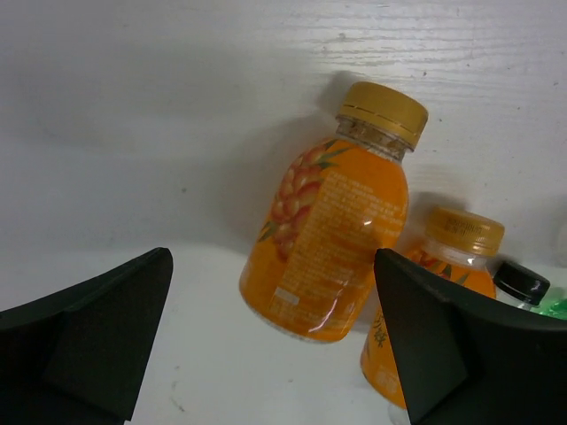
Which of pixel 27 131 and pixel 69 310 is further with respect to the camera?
pixel 27 131

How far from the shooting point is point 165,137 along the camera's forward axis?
0.175m

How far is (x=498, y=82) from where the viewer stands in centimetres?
17.9

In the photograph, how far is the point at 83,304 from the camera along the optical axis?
8.6 cm

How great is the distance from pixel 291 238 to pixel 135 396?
0.266 feet

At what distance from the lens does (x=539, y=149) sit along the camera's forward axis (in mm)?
202

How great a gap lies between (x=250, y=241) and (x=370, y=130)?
0.333 ft

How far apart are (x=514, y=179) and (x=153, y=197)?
0.703 feet

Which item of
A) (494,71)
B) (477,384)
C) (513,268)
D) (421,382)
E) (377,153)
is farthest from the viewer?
(513,268)

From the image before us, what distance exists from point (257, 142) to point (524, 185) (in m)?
0.168

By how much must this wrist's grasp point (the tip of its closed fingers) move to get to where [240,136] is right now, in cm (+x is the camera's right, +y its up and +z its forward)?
(-1.8, 5.8, 2.9)

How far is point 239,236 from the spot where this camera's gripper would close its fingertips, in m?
0.064

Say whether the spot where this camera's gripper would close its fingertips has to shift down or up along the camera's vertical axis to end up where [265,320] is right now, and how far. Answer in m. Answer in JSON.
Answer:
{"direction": "down", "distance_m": 0.029}

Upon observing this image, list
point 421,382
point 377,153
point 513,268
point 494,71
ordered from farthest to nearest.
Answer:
point 513,268 > point 494,71 > point 377,153 > point 421,382

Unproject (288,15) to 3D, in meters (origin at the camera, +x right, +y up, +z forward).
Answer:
(0.001, 0.090, 0.153)

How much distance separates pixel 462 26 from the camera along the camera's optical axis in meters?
0.163

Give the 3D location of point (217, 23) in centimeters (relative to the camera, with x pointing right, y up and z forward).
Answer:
(-3.0, 8.6, 15.2)

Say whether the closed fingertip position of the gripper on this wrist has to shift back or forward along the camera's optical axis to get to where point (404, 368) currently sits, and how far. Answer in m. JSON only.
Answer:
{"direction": "back", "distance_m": 0.036}

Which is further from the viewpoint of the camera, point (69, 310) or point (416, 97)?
point (416, 97)

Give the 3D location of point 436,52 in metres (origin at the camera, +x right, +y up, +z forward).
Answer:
(0.074, 0.081, 0.168)

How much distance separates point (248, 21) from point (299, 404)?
11.74 inches

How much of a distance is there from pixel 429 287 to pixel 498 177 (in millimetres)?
149

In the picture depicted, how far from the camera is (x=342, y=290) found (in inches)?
5.90

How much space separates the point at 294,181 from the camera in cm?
15.3

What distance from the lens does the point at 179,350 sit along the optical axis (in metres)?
0.255

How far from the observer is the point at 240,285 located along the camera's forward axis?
0.165 meters

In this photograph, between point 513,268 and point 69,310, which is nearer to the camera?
point 69,310
